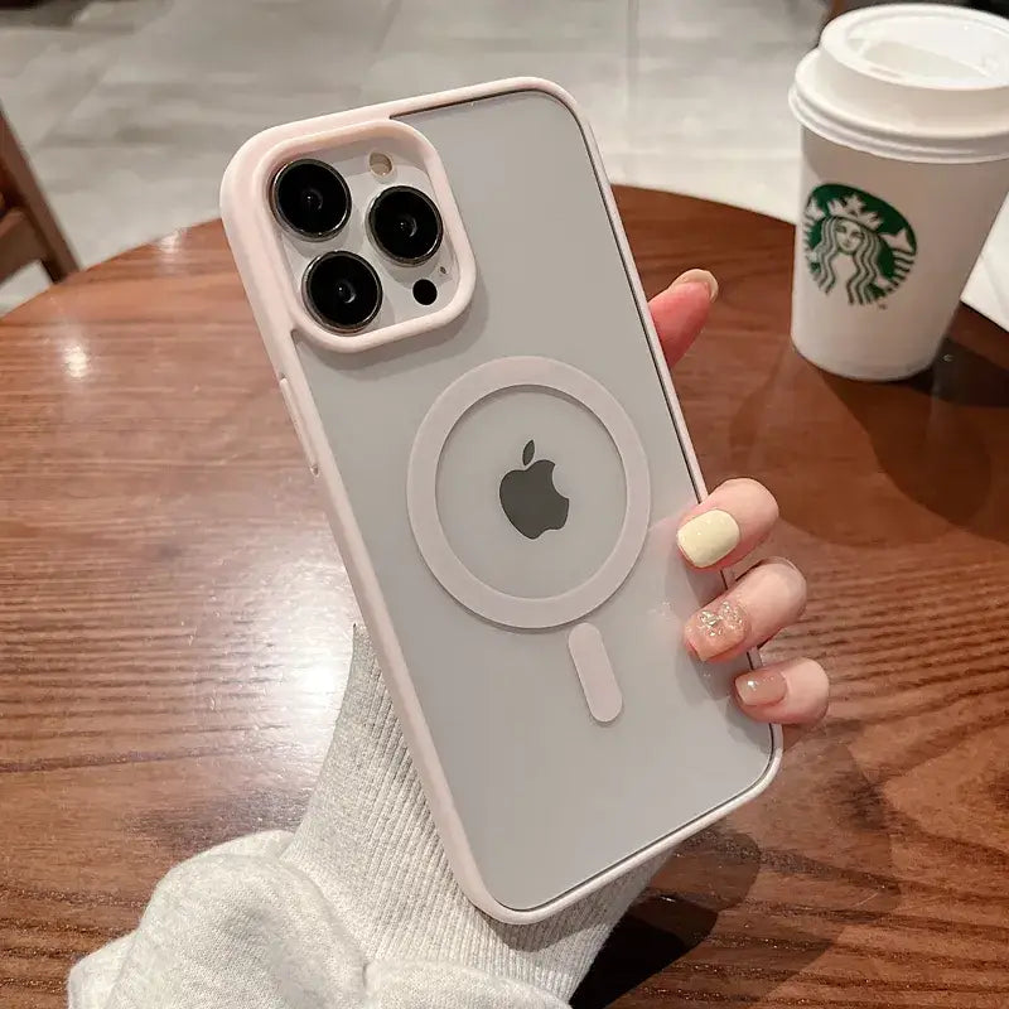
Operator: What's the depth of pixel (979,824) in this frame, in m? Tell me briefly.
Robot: The camera sees pixel (979,824) at a depth of 0.337 m.
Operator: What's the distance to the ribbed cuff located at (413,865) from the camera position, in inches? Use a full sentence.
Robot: Seen from the camera, the ribbed cuff located at (413,865) lies at a depth of 12.7 in.
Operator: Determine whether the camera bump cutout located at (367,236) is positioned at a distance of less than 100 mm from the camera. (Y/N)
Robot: N.
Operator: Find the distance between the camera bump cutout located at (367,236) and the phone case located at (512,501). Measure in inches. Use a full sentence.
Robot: The Euclidean distance from the camera bump cutout located at (367,236) to the phone case located at (512,501) measures 2.4 in.
